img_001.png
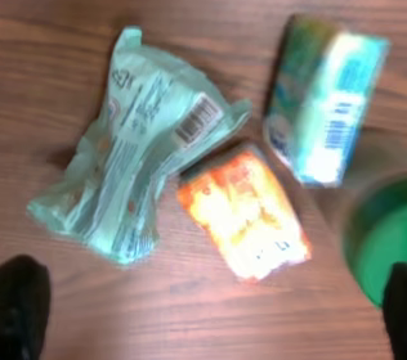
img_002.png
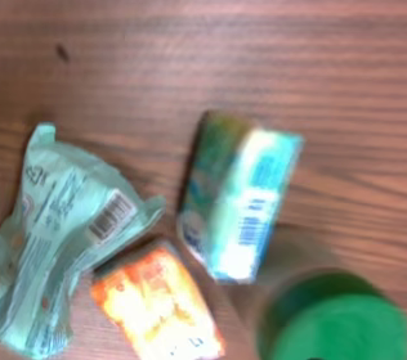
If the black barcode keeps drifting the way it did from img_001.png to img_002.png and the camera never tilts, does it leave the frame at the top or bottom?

bottom

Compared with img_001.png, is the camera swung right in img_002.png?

yes

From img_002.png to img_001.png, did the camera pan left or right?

left

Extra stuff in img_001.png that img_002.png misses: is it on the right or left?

left

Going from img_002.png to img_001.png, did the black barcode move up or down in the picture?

up

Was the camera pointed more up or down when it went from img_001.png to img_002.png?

up

